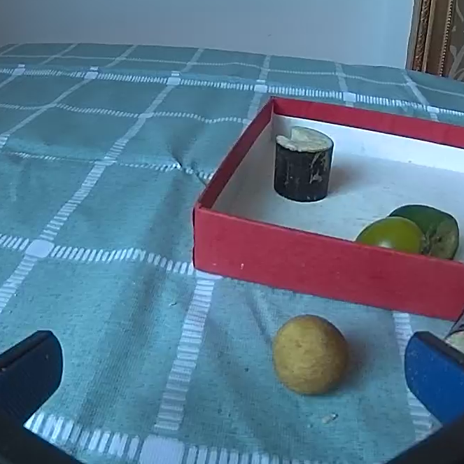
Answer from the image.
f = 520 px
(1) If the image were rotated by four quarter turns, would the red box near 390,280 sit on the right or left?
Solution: Right
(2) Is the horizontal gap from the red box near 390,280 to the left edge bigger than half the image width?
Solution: Yes
